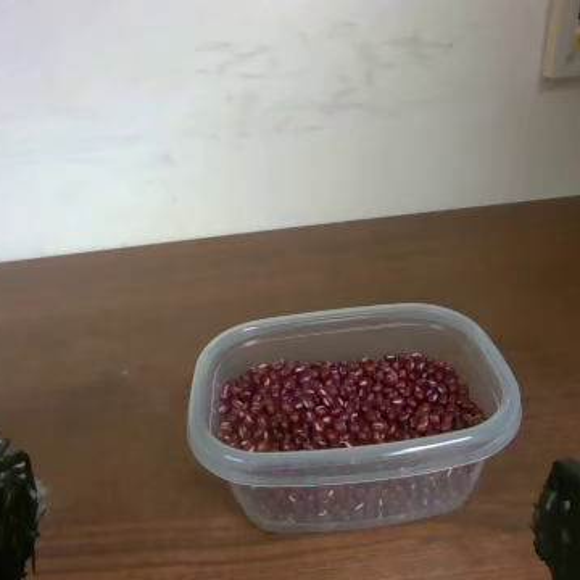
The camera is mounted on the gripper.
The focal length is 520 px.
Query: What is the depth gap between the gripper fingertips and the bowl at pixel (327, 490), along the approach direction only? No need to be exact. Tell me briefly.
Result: About 11 centimetres.
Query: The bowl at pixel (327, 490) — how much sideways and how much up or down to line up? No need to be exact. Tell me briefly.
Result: Just 2 centimetres right and 11 centimetres down.
